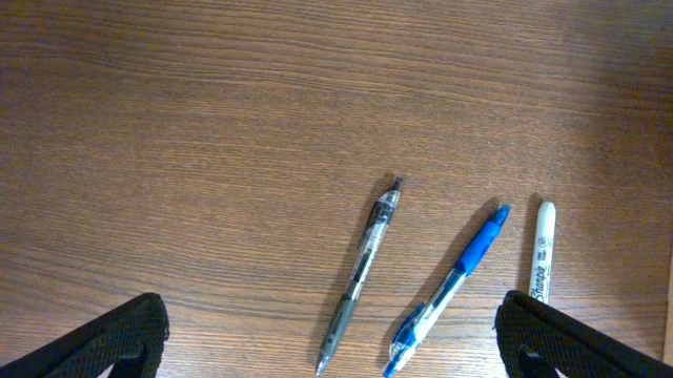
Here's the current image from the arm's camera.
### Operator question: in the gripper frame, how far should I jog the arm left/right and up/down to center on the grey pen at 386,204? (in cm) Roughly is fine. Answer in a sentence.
The sideways and vertical offset from the gripper's axis to the grey pen at 386,204 is 3 centimetres right and 4 centimetres down.

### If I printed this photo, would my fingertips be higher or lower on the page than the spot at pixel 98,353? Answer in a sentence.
The fingertips are higher in the photo.

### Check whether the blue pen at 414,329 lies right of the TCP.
yes

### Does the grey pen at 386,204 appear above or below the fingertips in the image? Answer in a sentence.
In the image, the grey pen at 386,204 is above the fingertips.

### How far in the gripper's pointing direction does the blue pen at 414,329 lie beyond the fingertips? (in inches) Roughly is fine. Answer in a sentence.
Counting only the direction the gripper points, the blue pen at 414,329 is ahead of the jaw tips by 4 inches.

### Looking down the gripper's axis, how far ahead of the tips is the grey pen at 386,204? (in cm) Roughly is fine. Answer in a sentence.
Along where the gripper points, the separation between its tips and the grey pen at 386,204 is 13 centimetres.

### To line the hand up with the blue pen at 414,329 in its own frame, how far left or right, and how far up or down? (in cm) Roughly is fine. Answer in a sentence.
The alignment correction needed for the blue pen at 414,329 in gripper coordinates is 5 centimetres right and 11 centimetres down.

